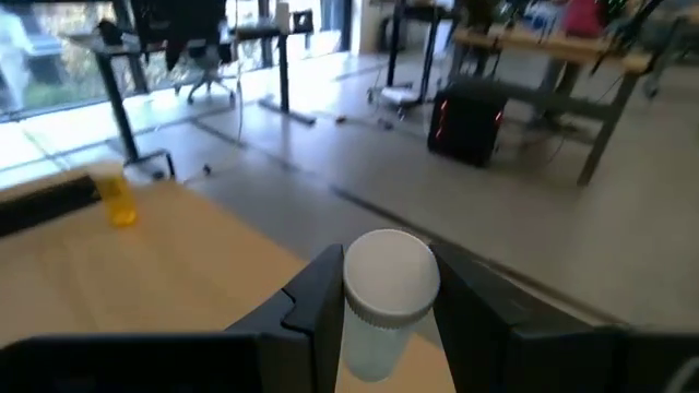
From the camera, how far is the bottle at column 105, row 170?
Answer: 30.6 cm
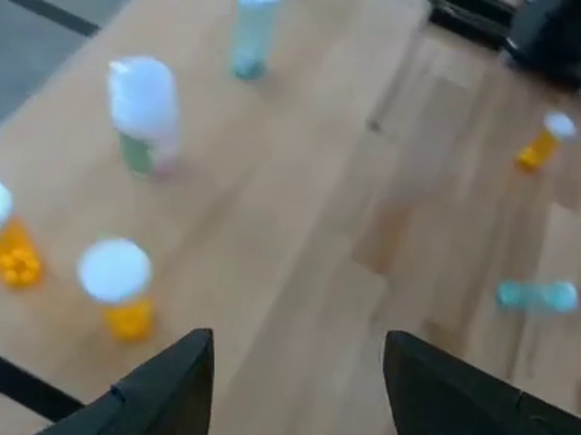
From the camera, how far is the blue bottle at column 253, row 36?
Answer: 30.2 cm
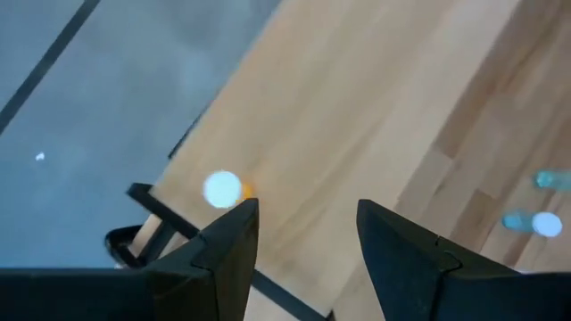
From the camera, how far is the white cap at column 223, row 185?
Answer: 20.6 cm
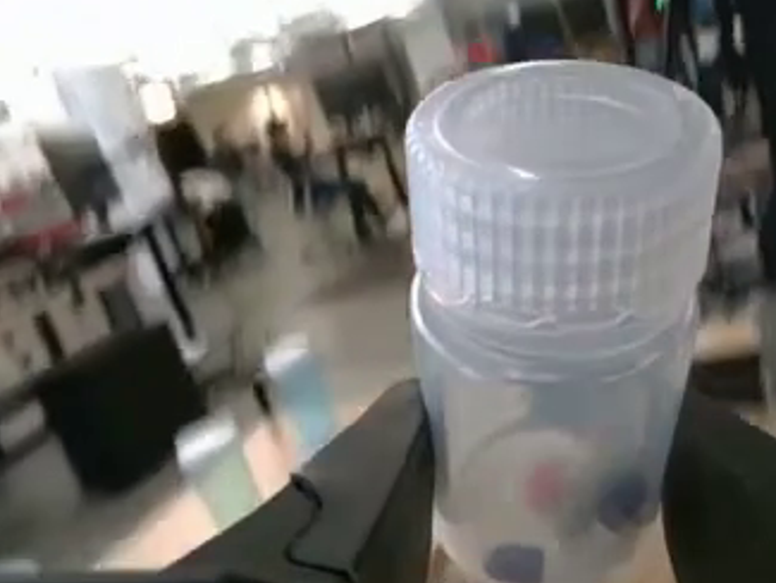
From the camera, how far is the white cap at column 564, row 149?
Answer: 7.7 cm
